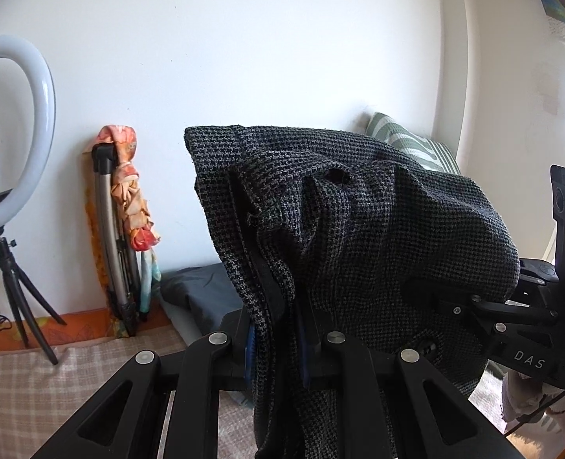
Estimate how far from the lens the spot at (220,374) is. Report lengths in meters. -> 0.064
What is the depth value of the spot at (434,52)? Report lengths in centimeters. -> 53.2
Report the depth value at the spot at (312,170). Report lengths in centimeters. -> 10.5
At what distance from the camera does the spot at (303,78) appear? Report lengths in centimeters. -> 38.2
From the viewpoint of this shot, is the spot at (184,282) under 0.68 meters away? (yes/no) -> Yes.
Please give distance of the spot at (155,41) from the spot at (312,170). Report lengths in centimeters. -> 32.0
